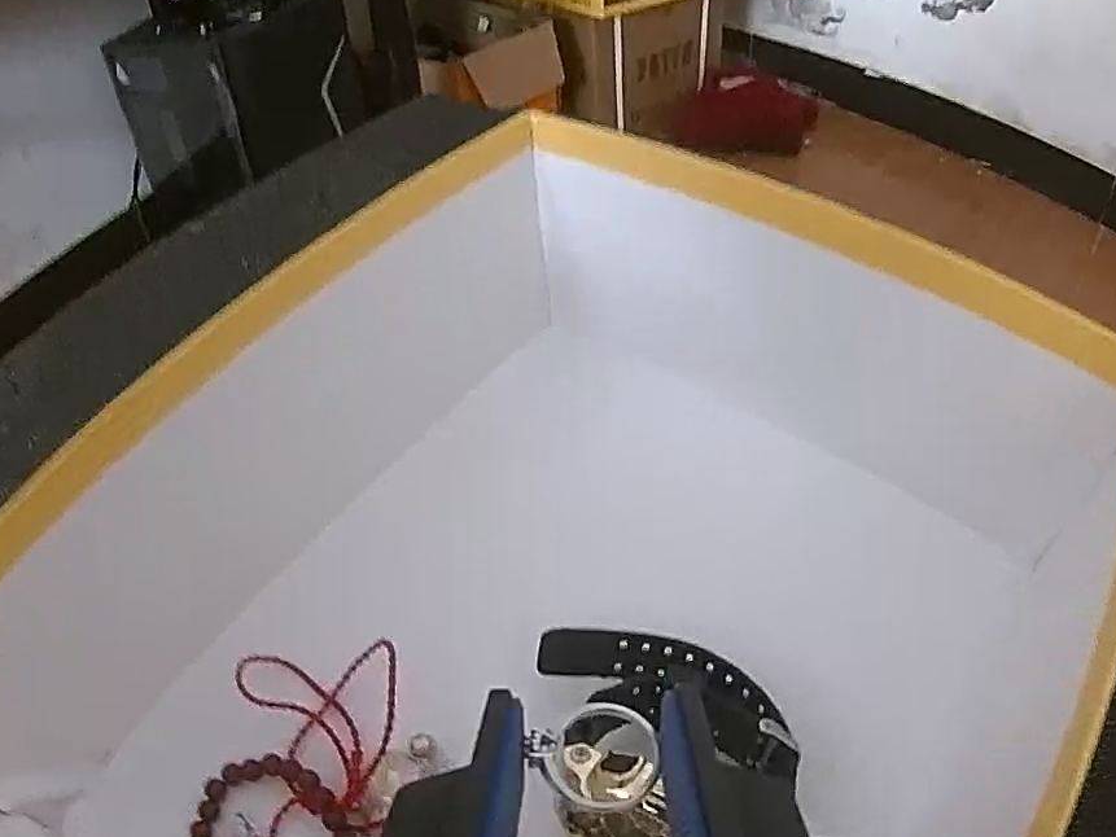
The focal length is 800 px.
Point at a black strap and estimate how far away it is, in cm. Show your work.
Pixel: (753, 733)
Edge pixels: (550, 630), (794, 737)
Size in the image = √((794 − 550)² + (737 − 630)²) = 266 px
Real size ≈ 7.8 cm
Depth = focal length × real size ÷ size in the image = 800 × 7.8 ÷ 266 = 23.5 cm
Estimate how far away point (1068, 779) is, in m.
0.124
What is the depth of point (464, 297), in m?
0.291
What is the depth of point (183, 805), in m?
0.224
